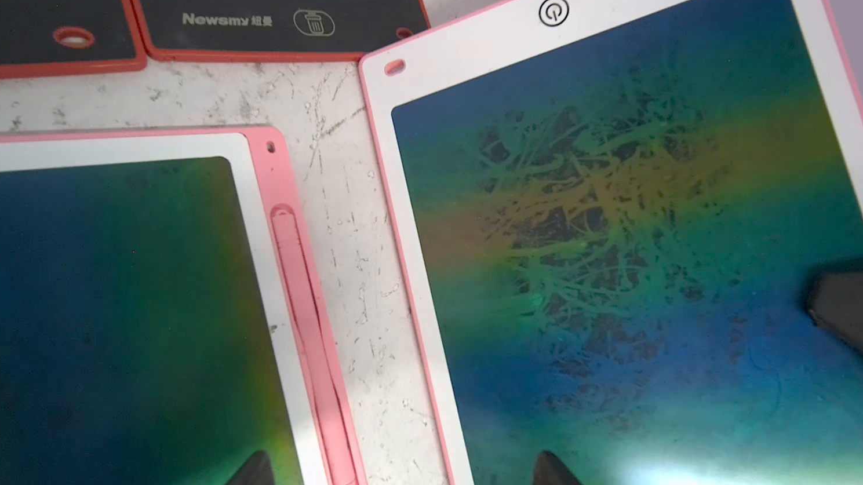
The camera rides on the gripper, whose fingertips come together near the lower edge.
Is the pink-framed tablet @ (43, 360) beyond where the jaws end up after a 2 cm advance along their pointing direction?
Yes
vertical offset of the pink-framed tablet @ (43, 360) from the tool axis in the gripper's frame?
0.5 cm up
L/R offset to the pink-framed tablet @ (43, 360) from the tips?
11.5 cm left
